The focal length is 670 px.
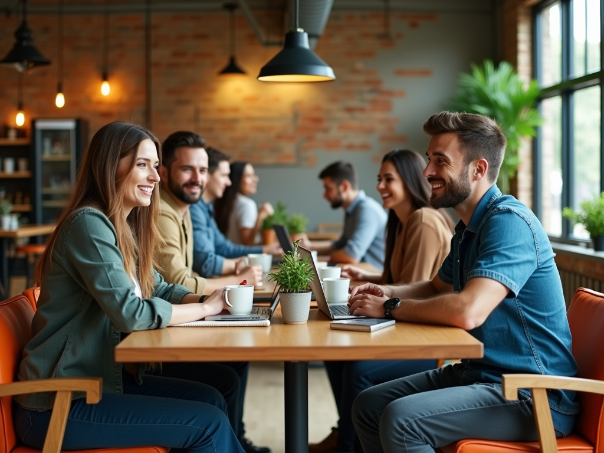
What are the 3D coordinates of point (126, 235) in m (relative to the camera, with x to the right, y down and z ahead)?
(-0.54, 0.03, 2.06)

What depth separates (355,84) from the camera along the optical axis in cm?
836

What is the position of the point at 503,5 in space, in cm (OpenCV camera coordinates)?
(239, -262, 797)

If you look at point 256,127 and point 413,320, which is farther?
point 256,127

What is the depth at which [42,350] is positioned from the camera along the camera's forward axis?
6.17ft

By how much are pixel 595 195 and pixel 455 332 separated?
12.1 feet

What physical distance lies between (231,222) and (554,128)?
3590mm

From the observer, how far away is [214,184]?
4.41m

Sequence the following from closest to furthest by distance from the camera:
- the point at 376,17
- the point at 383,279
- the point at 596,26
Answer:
the point at 383,279 → the point at 596,26 → the point at 376,17

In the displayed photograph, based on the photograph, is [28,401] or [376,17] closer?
[28,401]

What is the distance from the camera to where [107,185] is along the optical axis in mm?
2043

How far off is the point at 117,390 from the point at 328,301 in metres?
0.78

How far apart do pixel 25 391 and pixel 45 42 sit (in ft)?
25.3

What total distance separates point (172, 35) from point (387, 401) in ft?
23.8

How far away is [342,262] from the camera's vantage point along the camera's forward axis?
168 inches

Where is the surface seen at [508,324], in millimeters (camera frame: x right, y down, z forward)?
(596, 281, 1935)

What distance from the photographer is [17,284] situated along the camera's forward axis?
28.2ft

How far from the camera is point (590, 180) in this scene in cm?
607

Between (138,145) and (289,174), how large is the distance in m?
6.33

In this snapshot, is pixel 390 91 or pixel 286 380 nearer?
pixel 286 380

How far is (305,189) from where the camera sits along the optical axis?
8.40 metres

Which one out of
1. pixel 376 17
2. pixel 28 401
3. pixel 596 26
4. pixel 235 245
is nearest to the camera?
pixel 28 401

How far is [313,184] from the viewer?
8.40 meters
